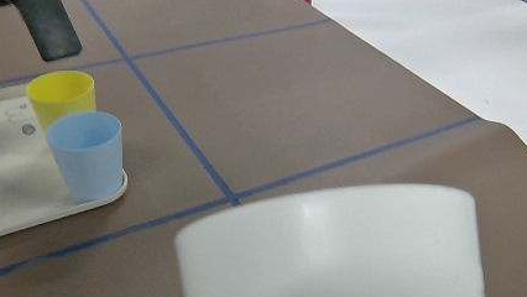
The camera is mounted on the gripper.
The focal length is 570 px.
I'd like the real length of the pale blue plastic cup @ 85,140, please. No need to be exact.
Around 8 centimetres, longest side.

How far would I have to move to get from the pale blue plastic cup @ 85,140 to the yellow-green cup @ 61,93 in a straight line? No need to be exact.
Approximately 8 centimetres.

